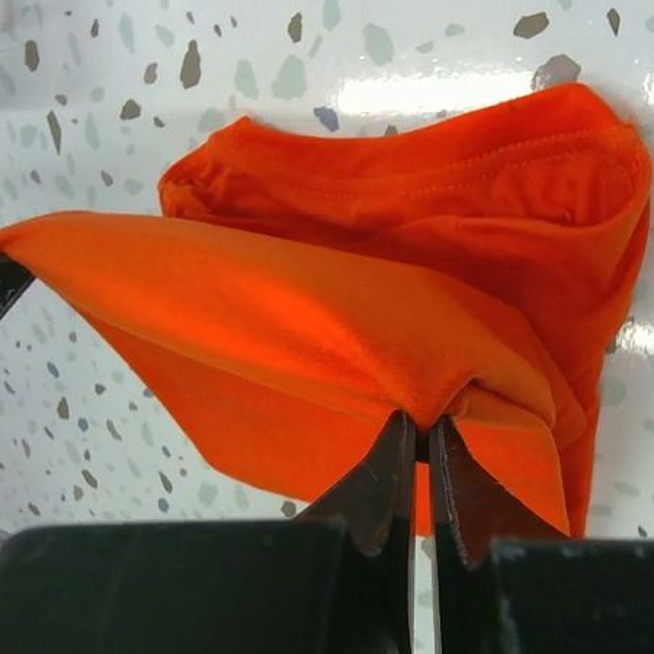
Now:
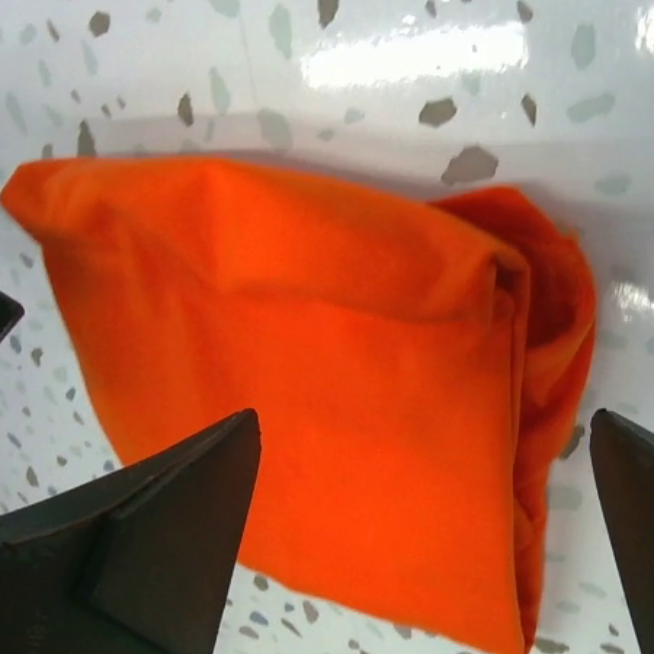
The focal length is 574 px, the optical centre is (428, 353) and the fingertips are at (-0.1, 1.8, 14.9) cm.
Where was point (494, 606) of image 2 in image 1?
[541, 489]
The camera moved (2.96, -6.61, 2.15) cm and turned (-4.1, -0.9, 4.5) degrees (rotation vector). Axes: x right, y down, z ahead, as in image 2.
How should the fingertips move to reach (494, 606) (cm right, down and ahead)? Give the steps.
Match in image 1: (541, 489)
Lens distortion: small
Corrected for the turn = (541, 489) rotated by (4.1, 0.9, -4.5) degrees = (557, 437)
Parallax in y = 437 − 606 = -169 px
Pixels from centre = 437 − 353 = 84 px
Depth = (focal length × move down − pixels from centre × move ahead) ÷ parallax = (574 × (-6.61) − 84 × 2.15) ÷ (-169) = (-3794.14 − 180.6) ÷ (-169) = -3974.74 ÷ (-169) = 23.5 cm
Right of the camera = (x − centre x) × depth ÷ focal length = (494 − 428) × 23.5 ÷ 574 = 2.7 cm
Down from the camera = (y − centre y) × depth ÷ focal length = (606 − 353) × 23.5 ÷ 574 = 10.4 cm
From the fingertips = (right, down, depth) − fingertips = (2.7, 10.4, 23.5) − (-0.1, 1.8, 14.9) = (2.8, 8.6, 8.6) cm
Between the fingers? no
